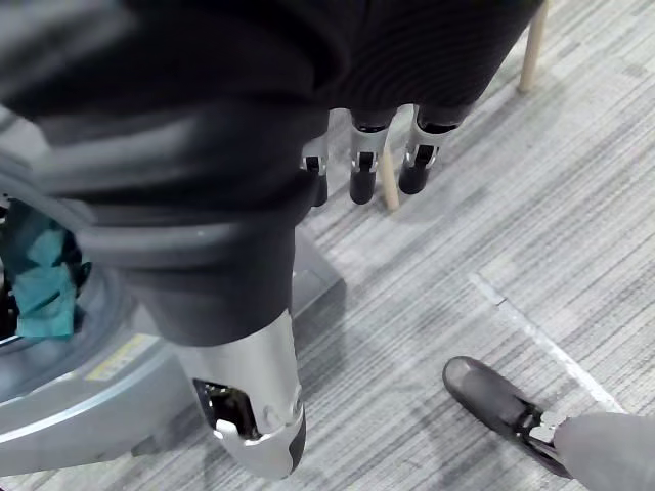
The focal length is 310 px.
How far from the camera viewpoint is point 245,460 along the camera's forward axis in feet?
0.223

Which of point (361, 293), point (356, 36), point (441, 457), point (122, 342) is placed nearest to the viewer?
point (356, 36)

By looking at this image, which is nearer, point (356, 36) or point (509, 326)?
point (356, 36)

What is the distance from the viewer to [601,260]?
1.576ft

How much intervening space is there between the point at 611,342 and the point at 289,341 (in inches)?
22.72

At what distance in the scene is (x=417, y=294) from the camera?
1.799 ft

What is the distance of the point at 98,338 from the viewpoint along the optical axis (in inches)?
13.46

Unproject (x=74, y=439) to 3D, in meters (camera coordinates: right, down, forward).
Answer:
(-0.328, 0.244, 0.409)

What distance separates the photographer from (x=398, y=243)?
1.947 feet

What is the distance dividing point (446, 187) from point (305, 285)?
334 millimetres

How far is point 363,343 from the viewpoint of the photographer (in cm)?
54.8

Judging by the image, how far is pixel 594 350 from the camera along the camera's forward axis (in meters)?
0.444

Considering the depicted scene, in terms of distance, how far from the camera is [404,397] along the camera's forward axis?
0.498 meters

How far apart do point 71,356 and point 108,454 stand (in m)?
0.271

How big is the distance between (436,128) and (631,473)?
0.898 ft

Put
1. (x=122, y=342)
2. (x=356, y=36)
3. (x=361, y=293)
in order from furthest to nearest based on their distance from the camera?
1. (x=361, y=293)
2. (x=122, y=342)
3. (x=356, y=36)

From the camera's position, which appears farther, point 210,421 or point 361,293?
point 361,293

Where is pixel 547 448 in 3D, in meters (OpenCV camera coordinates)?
(0.276, 0.233, 0.372)

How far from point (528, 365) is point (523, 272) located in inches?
5.74

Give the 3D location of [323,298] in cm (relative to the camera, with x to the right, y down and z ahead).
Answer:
(0.9, 8.1, 60.5)

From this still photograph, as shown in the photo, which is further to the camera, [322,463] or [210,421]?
[322,463]

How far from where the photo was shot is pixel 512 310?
49.4 centimetres

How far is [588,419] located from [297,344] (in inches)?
16.73
